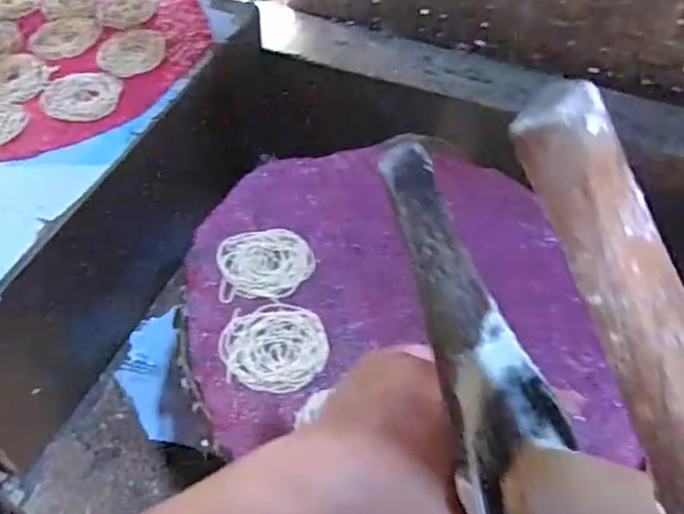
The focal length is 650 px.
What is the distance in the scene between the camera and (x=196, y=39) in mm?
679

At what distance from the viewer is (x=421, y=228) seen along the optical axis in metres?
0.247

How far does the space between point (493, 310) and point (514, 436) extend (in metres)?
0.052

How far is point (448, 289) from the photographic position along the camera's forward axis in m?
0.257

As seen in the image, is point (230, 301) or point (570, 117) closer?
point (570, 117)

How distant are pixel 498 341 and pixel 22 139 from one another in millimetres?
498

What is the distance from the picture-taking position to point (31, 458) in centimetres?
61.8

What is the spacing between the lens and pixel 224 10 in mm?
716

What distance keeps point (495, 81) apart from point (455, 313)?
715 millimetres

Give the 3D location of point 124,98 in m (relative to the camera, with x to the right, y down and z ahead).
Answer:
(-0.220, -0.160, 0.619)

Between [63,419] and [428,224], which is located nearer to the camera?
[428,224]

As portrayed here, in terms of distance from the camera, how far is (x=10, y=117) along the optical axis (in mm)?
587

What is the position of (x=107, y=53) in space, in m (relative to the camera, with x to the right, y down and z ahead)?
(-0.254, -0.220, 0.656)

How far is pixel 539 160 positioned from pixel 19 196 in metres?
0.488

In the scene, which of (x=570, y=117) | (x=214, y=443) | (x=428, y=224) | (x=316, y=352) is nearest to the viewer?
(x=570, y=117)

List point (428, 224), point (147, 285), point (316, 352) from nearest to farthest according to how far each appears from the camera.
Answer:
point (428, 224) → point (316, 352) → point (147, 285)

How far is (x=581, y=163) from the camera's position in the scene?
0.547 ft

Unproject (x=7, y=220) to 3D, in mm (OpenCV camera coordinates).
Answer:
(-284, -30, 509)

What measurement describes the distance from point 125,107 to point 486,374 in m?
0.478

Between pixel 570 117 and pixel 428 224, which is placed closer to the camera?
pixel 570 117

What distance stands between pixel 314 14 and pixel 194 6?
12.11 inches

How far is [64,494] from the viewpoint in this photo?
2.033 feet

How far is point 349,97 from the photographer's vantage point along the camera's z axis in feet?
2.745
